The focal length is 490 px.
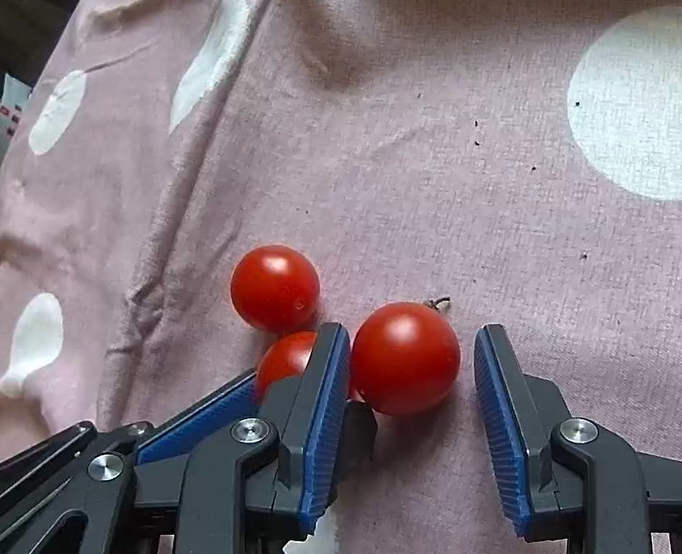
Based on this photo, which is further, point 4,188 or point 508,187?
point 4,188

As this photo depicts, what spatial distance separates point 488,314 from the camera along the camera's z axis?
13.4 centimetres

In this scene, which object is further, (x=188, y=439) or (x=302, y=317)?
(x=302, y=317)

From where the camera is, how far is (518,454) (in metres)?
0.077

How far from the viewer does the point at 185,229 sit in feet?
0.572

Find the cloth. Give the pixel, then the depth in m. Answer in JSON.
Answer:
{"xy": [655, 224], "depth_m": 0.115}

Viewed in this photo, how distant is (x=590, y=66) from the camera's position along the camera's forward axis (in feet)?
0.445

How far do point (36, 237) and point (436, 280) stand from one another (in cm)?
25.7

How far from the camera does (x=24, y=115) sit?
14.19 inches

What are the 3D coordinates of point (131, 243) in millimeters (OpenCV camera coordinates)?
(-94, -13, 207)

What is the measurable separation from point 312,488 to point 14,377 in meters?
0.242

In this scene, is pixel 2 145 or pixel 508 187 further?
pixel 2 145

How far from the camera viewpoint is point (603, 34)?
0.134 meters

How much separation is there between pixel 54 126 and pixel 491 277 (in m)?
0.331

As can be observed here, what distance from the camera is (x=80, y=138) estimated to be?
0.285 meters

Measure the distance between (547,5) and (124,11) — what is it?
0.990 ft

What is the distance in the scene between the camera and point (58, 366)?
21.7 centimetres

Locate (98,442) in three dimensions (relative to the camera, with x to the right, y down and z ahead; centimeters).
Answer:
(-7.4, 5.1, 13.1)
